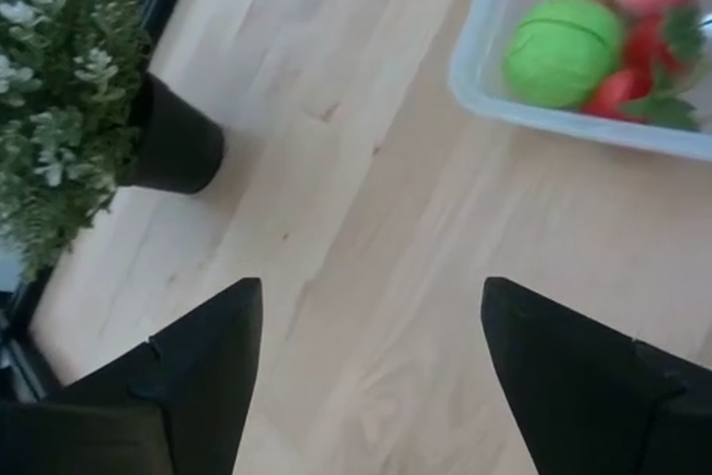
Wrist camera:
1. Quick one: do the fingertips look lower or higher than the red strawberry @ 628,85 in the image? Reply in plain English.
In the image, the fingertips appear lower than the red strawberry @ 628,85.
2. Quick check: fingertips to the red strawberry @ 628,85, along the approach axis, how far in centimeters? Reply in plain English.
11.8 cm along the approach axis.
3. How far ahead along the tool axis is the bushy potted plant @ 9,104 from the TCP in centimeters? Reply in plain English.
Roughly 16.4 cm.
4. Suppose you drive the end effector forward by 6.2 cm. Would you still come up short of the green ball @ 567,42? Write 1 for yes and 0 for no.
1
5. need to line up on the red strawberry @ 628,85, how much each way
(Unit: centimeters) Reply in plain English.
Adjust 11.4 cm right and 3.8 cm up.
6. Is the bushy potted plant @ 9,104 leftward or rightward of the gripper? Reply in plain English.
Left for the bushy potted plant @ 9,104.
